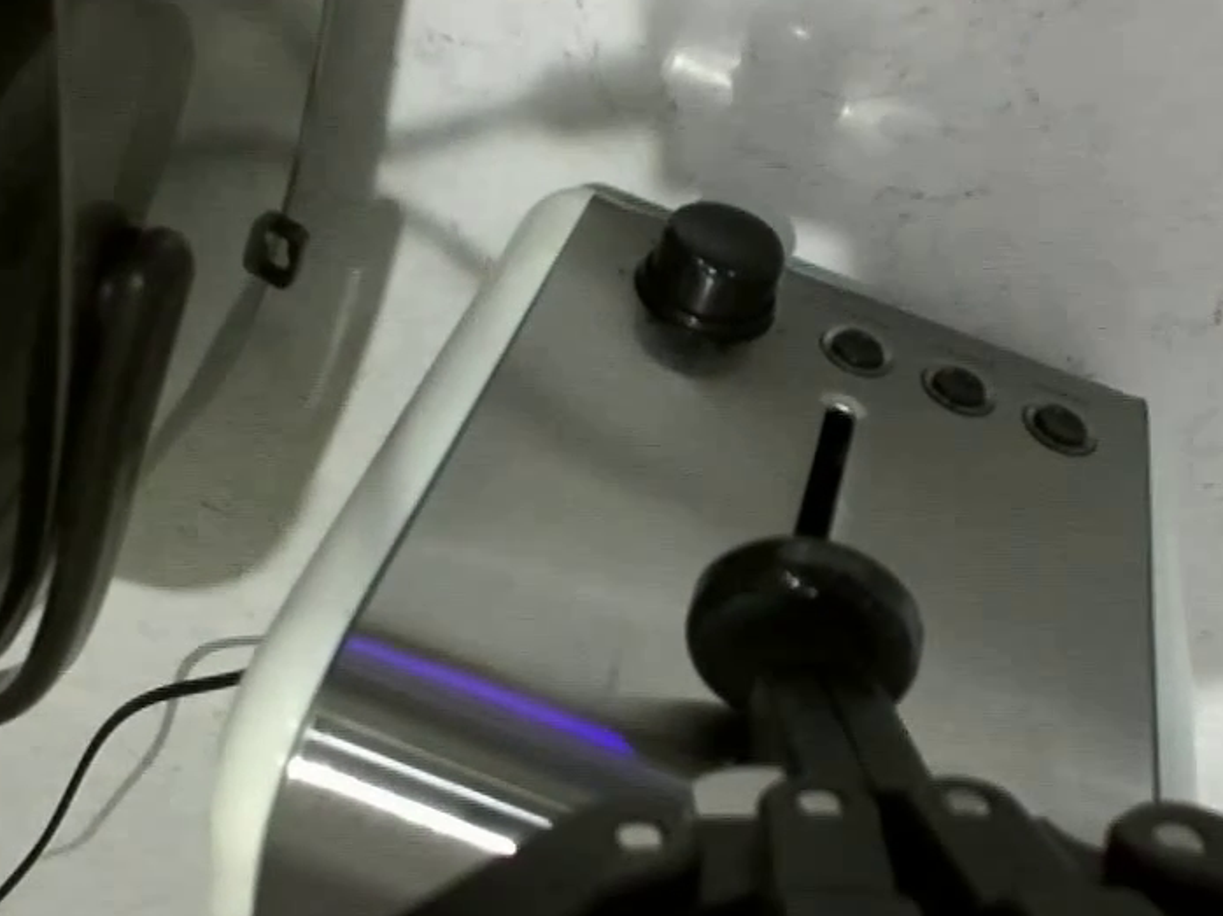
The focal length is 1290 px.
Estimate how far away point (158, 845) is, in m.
0.628
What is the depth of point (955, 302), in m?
0.305
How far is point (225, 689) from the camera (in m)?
0.514
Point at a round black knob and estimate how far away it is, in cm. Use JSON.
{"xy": [706, 279], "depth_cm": 24.9}
